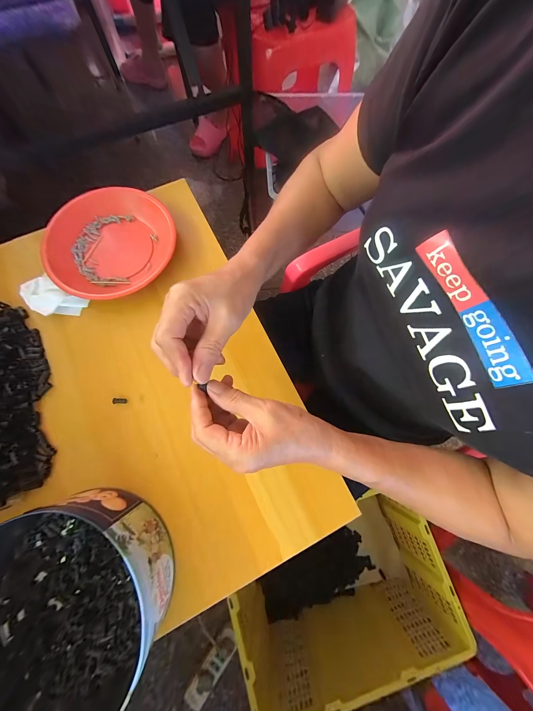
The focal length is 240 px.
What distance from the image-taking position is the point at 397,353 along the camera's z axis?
236 millimetres

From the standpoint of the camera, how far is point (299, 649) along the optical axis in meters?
0.60

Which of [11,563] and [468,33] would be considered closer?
[468,33]

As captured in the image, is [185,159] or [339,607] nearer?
[339,607]

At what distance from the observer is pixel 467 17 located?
0.14 metres

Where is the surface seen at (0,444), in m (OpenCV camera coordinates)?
(-0.318, 0.106, 0.289)

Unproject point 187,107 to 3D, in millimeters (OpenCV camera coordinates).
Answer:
(-188, -591, 575)

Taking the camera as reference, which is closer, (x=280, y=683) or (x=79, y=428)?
(x=79, y=428)

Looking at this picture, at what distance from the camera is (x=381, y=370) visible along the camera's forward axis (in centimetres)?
27.3

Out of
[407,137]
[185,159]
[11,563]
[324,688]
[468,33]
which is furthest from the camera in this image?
[185,159]

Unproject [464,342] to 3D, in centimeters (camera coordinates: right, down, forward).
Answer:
(14.1, -0.9, 17.2)

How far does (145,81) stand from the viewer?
1.19 metres

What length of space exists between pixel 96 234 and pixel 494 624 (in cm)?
102.7

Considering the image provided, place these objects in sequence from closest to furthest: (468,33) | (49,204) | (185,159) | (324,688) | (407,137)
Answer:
(468,33) → (407,137) → (324,688) → (49,204) → (185,159)

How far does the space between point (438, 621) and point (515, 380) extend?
78.3cm

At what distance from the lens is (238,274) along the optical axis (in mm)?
233

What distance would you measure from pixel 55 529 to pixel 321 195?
0.51 meters

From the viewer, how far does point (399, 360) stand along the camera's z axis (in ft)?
0.78

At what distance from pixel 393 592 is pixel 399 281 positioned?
87.8 cm

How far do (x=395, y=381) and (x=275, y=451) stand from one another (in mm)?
149

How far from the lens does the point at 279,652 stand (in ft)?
1.94

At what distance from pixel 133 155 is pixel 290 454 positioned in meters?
1.51

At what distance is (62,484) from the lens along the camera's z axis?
12.08 inches
